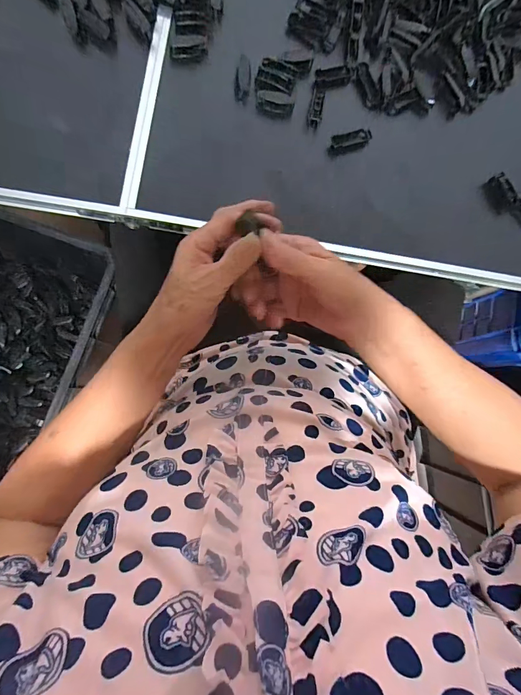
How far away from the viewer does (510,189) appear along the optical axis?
479mm

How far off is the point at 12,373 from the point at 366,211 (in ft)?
2.791

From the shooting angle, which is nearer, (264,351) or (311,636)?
(311,636)

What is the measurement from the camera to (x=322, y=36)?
0.501 m

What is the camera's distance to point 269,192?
0.488 m

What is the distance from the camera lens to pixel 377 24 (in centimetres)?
49.9

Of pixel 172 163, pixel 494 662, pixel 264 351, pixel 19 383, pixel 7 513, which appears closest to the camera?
pixel 494 662

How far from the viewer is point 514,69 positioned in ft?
1.684

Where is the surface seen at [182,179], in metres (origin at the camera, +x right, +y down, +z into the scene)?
(-0.098, -0.211, 0.471)

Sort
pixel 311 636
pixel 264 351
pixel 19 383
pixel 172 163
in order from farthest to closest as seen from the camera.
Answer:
pixel 19 383 → pixel 172 163 → pixel 264 351 → pixel 311 636

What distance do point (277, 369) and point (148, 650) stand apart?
236mm

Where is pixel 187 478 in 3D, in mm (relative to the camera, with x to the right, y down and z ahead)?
(-51, 91, 261)

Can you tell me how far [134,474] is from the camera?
268 millimetres

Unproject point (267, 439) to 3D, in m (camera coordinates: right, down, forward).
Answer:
(0.005, 0.070, 0.287)

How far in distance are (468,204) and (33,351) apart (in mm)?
929

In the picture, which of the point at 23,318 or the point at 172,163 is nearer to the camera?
the point at 172,163

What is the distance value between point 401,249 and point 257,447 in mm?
351

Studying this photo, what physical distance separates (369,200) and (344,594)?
46.0cm

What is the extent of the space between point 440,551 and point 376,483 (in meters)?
0.057

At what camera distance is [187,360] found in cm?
45.0

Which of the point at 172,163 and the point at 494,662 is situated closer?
the point at 494,662

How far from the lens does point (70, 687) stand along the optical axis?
0.509 ft

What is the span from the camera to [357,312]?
0.320 metres
